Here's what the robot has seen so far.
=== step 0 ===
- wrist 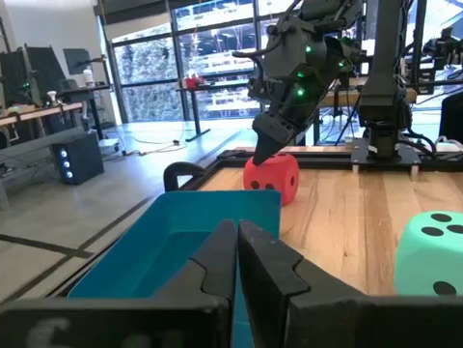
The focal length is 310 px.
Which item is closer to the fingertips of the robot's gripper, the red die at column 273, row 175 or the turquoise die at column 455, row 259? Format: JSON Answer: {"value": "turquoise die"}
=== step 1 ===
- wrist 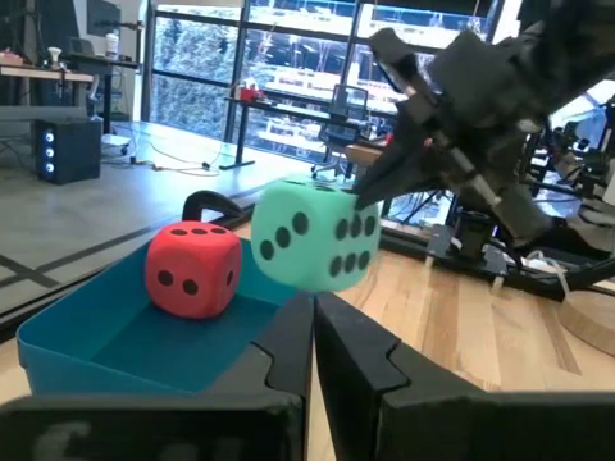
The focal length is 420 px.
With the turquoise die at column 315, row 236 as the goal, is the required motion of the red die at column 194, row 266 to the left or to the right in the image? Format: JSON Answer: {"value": "right"}
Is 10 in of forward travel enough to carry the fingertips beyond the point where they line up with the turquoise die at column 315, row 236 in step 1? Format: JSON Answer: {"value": true}
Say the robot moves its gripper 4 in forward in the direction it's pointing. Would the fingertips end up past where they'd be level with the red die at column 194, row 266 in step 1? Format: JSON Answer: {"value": false}
